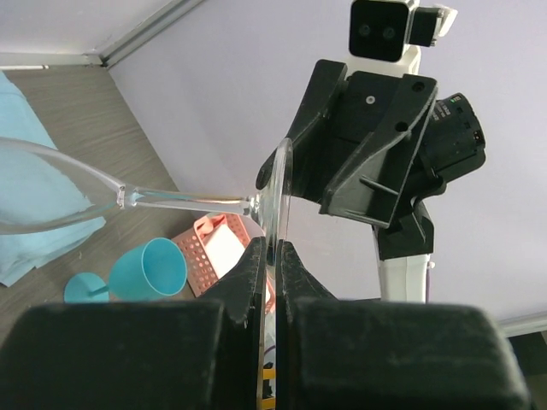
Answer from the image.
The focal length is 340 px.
* **distance camera to the spot at pixel (512, 171):** 71.5cm
* **sensor-to-spot at pixel (232, 122) distance:** 80.3cm
* **deeper object, the spot at pixel (135, 252) vs the spot at pixel (338, 266):** the spot at pixel (338, 266)
* **the spot at pixel (369, 275) depth (from camera):** 89.4cm
